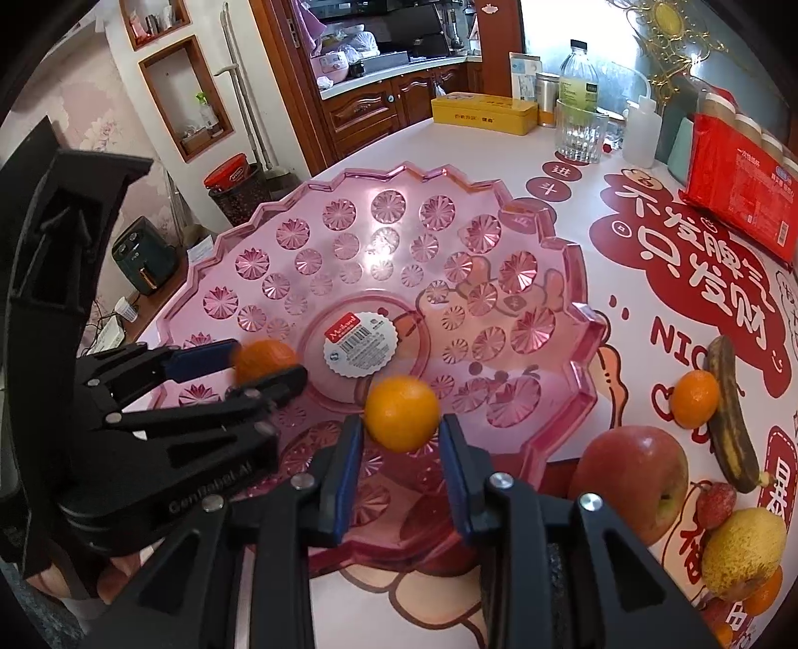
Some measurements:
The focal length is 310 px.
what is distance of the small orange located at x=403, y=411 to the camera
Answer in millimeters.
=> 109 millimeters
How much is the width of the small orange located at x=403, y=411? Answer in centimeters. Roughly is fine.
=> 3 centimeters
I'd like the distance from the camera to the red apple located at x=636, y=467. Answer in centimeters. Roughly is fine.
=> 9 centimeters
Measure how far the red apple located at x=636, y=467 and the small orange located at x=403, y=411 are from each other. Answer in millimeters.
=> 106 millimeters
